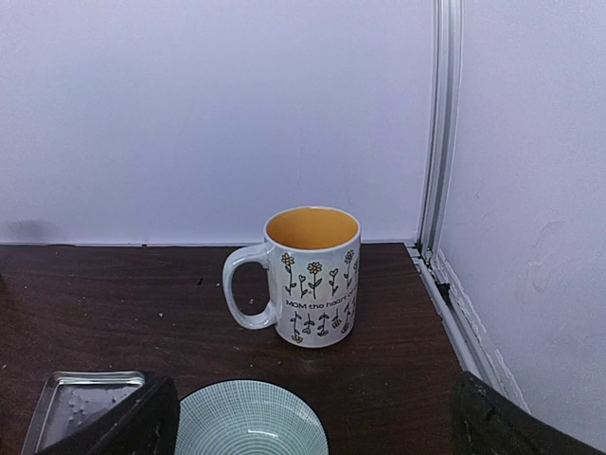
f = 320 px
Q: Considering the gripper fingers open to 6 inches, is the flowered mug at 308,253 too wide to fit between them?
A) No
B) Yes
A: A
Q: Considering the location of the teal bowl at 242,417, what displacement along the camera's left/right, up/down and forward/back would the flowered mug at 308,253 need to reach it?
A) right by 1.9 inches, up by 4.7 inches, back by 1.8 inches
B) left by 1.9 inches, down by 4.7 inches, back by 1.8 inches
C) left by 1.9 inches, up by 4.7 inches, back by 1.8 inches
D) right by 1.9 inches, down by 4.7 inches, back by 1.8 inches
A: B
